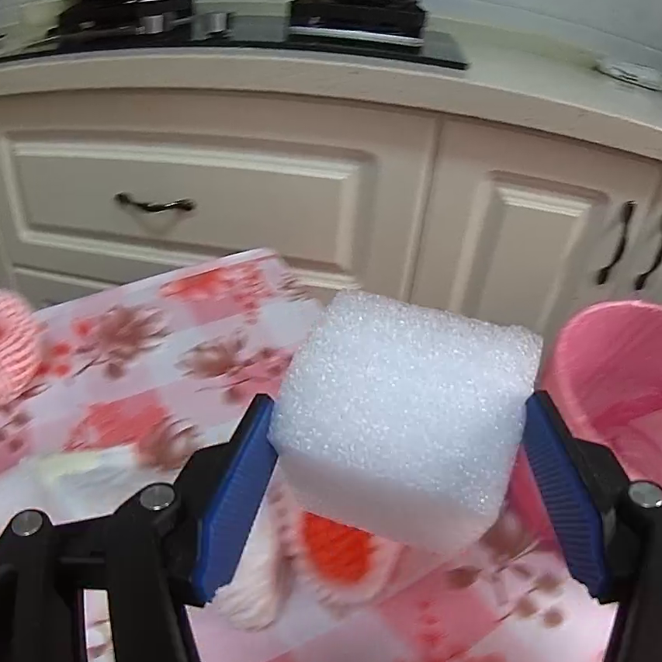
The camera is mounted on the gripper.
**Question:** If the left and right halves of the photo were swapped, would the part of the pink bag @ (622,370) end up in the right half?
A) no
B) yes
**Answer:** A)

**Question:** To spot the pink bag @ (622,370) near the beginning of an edge-to-edge sweep of the photo, should the sweep begin at the left or right edge?
A) left
B) right
**Answer:** B)

